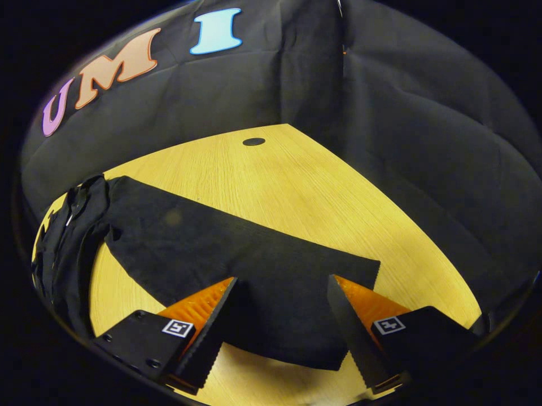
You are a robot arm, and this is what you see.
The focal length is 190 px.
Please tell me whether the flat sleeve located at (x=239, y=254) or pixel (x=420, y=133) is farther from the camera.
pixel (x=420, y=133)
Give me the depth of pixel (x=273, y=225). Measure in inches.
8.2
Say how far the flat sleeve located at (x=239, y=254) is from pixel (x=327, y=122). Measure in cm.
67.4
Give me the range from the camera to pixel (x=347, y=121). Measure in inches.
25.5
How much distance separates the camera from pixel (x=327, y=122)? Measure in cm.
64.5
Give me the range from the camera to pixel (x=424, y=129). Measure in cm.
38.8
